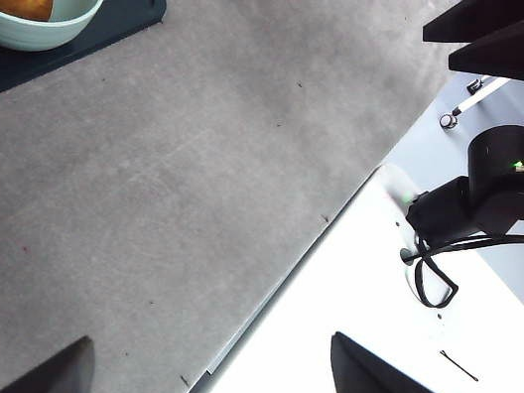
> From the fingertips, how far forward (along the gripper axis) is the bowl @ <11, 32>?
approx. 22.0 centimetres
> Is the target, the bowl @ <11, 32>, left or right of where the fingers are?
left
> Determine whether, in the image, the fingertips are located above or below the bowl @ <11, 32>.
below
